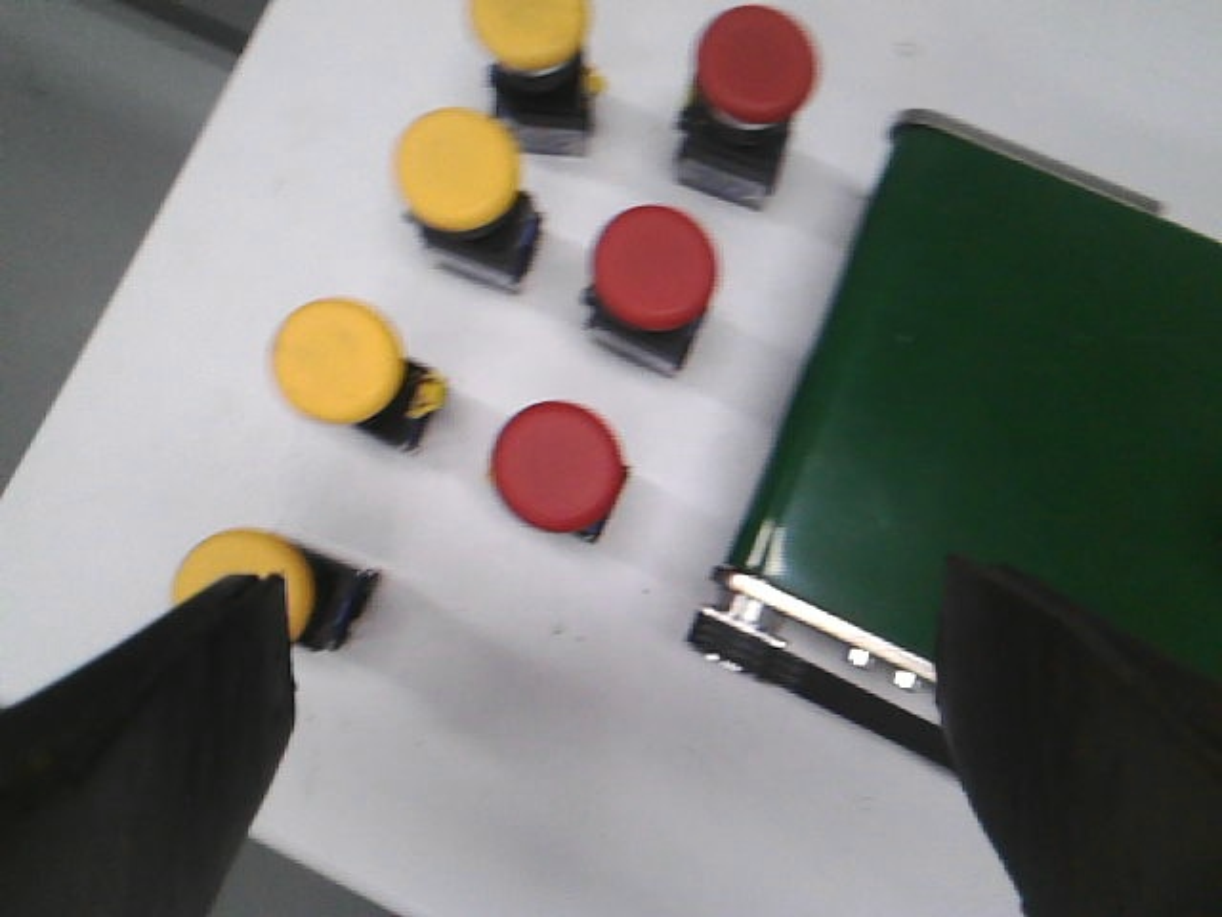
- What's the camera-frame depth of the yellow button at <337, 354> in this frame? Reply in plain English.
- The range from the camera to the yellow button at <337, 354> is 26.9 centimeters.
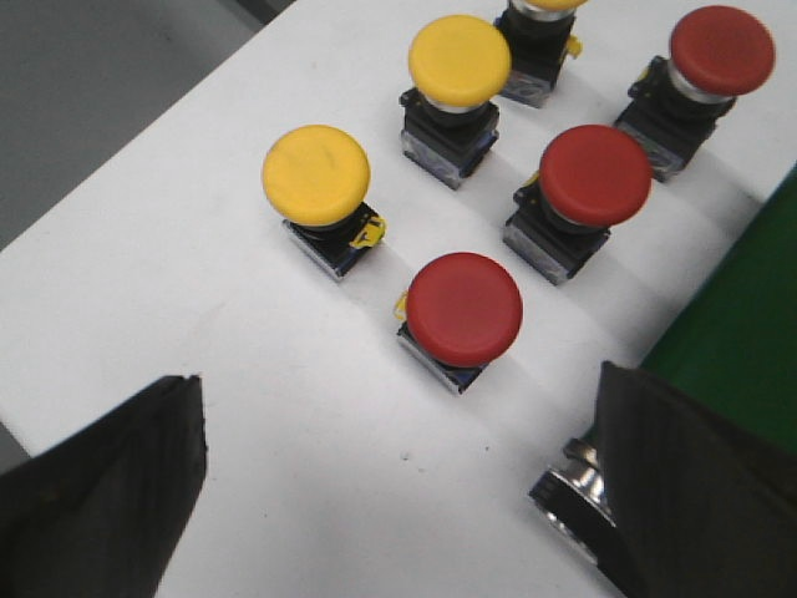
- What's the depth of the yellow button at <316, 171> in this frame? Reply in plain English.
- The range from the camera to the yellow button at <316, 171> is 21.3 centimeters.
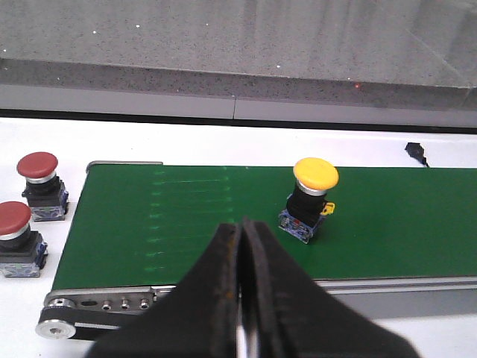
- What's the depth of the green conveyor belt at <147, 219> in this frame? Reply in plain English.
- The range from the camera to the green conveyor belt at <147, 219> is 34.3 centimeters.
